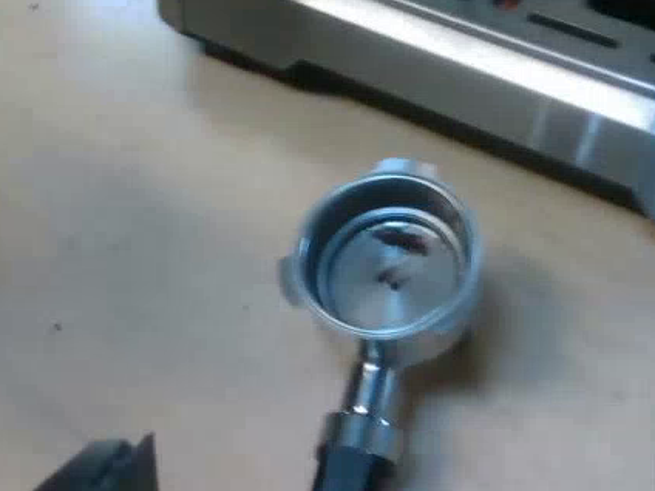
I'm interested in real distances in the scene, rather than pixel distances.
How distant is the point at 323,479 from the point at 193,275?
4.82 inches

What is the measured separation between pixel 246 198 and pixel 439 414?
0.129 m

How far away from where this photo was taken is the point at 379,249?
0.316 meters

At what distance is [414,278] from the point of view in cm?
31.0

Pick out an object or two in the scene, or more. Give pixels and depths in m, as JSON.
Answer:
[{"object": "loose metal holder", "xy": [386, 332], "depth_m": 0.283}]

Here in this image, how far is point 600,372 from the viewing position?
1.083 ft

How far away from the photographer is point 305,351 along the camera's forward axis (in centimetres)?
35.4

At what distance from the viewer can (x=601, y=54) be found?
33.8 cm

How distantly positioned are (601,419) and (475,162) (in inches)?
4.86

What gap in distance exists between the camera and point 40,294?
1.273 feet

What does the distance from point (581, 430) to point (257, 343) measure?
0.124 meters

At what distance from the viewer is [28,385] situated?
1.197ft

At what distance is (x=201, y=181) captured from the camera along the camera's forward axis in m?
0.409

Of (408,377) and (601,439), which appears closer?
(601,439)

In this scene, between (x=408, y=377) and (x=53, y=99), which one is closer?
(x=408, y=377)

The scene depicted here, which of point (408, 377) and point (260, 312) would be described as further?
point (260, 312)

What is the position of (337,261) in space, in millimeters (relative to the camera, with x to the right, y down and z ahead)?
(3, 5, 314)

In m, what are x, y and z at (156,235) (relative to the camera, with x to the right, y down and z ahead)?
(-0.070, -0.004, 0.396)
